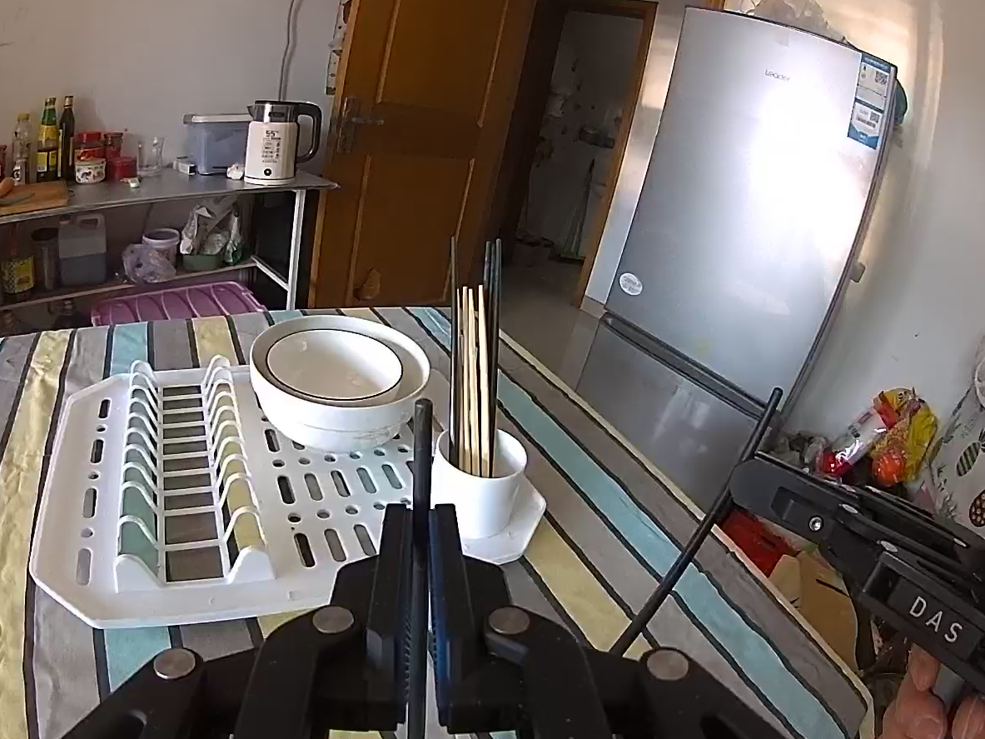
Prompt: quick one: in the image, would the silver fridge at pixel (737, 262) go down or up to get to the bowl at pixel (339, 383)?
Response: Down

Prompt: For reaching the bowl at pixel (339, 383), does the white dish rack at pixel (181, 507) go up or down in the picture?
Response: Up

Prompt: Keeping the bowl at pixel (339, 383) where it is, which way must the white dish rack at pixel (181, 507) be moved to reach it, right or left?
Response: Right

